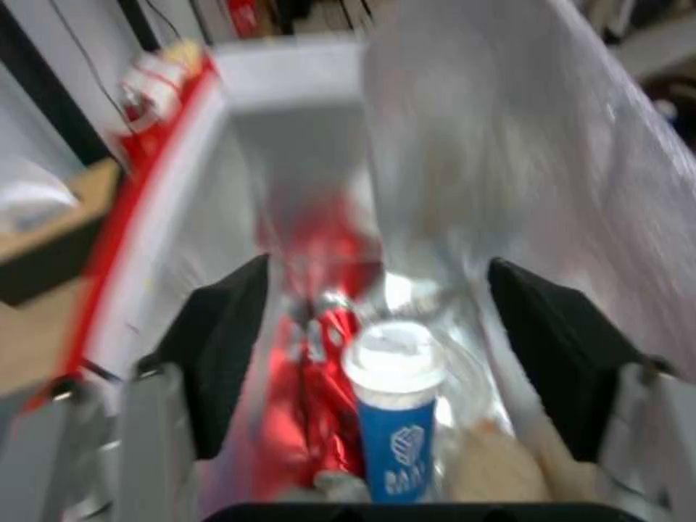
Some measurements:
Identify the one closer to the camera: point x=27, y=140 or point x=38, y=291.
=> point x=38, y=291
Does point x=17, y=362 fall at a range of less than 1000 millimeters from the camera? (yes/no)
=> yes
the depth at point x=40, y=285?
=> 575 millimeters
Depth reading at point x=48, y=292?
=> 591 millimeters
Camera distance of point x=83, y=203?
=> 577 millimeters
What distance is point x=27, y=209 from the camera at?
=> 520 millimeters
